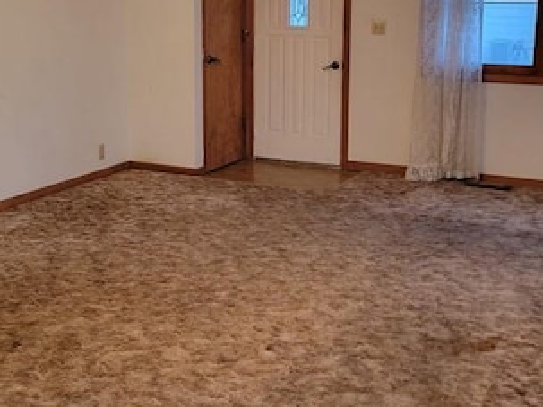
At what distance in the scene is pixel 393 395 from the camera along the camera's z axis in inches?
113

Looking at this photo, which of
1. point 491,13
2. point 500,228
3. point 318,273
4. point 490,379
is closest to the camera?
point 490,379

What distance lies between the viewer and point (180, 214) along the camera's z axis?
16.6 feet

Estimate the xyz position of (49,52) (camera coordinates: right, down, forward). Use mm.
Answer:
(-1583, -1073, 5297)

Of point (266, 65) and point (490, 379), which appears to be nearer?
point (490, 379)

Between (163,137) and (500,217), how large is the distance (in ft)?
8.93

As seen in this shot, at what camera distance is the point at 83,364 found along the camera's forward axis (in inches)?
122

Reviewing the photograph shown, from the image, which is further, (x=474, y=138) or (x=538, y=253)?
(x=474, y=138)

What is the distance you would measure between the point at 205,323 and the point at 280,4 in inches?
145

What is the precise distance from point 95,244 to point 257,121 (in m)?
2.61

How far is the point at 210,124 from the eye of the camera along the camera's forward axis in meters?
6.19

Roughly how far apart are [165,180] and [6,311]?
98.2 inches

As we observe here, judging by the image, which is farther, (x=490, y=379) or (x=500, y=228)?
(x=500, y=228)

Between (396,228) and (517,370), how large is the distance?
181 cm

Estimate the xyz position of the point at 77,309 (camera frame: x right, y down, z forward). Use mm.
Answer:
(-906, 488, 3598)

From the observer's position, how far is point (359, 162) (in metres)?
6.34

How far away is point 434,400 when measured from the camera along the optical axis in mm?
2837

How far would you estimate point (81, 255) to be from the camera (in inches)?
169

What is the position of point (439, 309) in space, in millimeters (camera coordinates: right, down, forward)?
(788, 488, 3600)

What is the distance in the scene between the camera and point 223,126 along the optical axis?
6.37m

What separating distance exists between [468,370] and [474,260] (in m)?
1.27

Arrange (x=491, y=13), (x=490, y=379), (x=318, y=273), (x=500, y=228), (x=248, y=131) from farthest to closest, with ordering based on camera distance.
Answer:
(x=248, y=131)
(x=491, y=13)
(x=500, y=228)
(x=318, y=273)
(x=490, y=379)

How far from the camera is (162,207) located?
5.22 m
